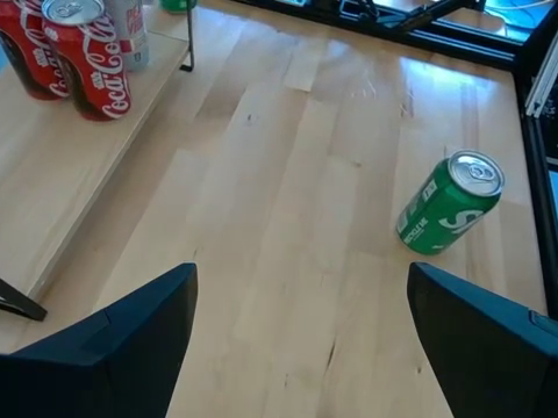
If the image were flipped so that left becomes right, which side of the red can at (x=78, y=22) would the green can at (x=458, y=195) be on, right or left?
left
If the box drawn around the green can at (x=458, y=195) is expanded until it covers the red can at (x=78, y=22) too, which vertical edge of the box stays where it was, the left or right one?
right
